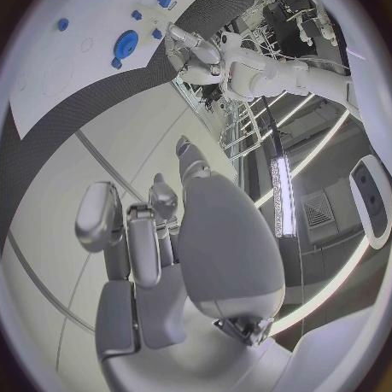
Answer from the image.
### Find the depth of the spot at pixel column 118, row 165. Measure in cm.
It's 82 centimetres away.

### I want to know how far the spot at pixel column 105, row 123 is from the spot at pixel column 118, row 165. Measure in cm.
roughly 32 centimetres

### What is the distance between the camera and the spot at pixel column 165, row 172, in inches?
Somewhere near 43 inches.

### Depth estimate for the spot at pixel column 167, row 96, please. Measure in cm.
The spot at pixel column 167, row 96 sits about 103 centimetres away.

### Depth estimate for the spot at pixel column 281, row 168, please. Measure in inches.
I'd say 21 inches.

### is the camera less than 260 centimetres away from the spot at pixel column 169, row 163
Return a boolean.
true

